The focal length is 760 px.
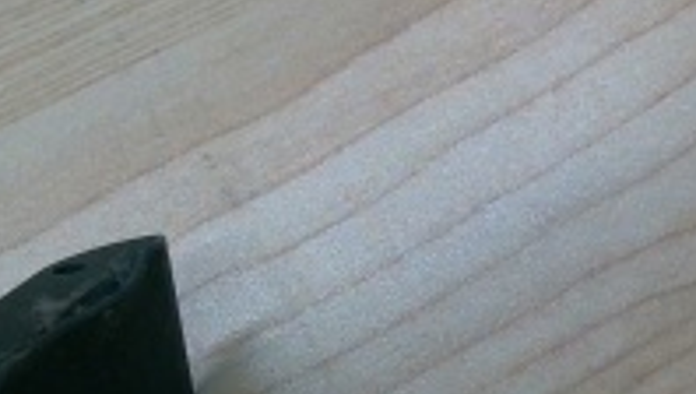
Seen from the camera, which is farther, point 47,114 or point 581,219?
point 47,114

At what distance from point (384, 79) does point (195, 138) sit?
2.8 cm

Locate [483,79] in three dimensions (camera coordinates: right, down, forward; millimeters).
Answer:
(20, -17, 113)

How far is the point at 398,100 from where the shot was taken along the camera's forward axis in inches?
4.48

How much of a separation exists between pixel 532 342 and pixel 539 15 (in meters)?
0.053

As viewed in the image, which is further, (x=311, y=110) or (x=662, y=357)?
(x=311, y=110)

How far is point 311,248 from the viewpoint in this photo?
0.104 m

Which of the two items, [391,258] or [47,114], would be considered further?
[47,114]

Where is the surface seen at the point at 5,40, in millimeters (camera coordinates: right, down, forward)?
(-50, -23, 130)

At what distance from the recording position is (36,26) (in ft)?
0.428

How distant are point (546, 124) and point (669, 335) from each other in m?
0.035

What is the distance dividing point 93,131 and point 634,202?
77 millimetres

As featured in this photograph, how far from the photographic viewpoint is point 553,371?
0.297 feet

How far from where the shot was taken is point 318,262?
103 millimetres

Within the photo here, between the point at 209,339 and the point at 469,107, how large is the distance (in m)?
0.048

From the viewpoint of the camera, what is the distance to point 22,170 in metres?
0.118

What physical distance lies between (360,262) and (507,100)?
3.3 centimetres

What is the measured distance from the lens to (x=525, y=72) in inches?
4.44

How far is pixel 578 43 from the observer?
0.373 feet

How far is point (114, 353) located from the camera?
0.076 m

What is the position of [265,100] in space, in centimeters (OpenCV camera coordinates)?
(-1.1, -1.4, 11.7)
